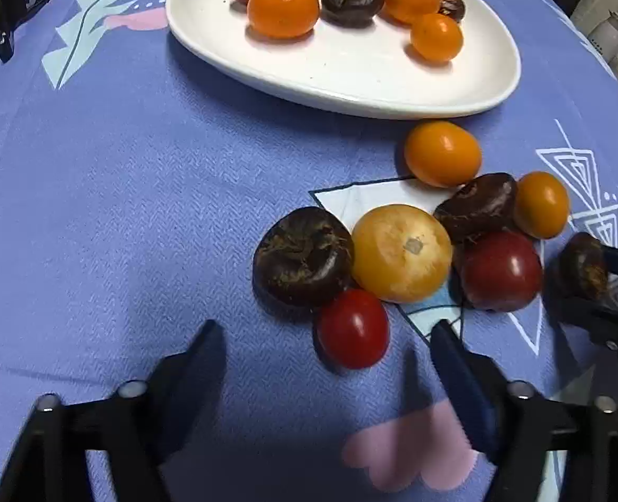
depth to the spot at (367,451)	12 centimeters
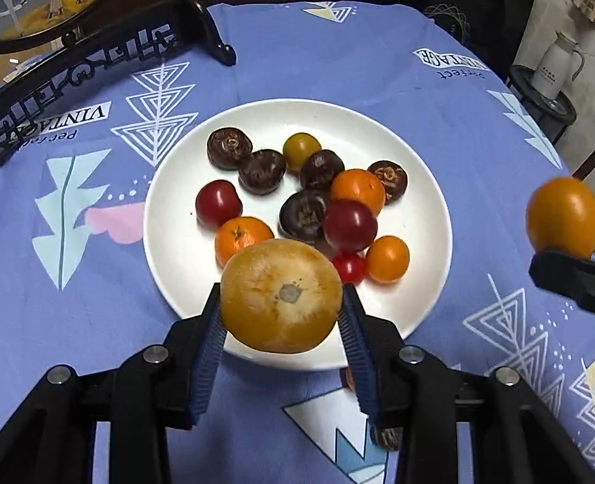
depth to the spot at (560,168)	35 centimeters
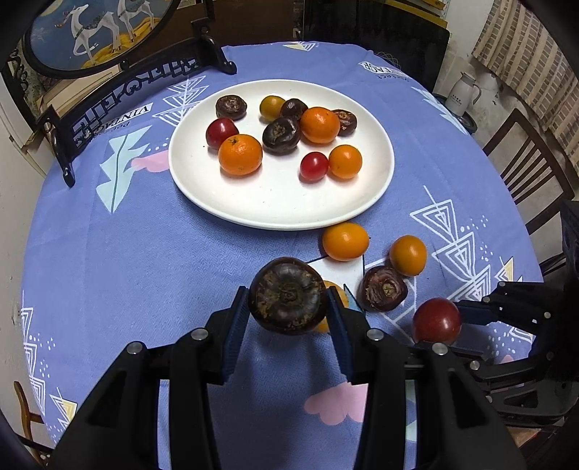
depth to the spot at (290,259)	12 centimeters
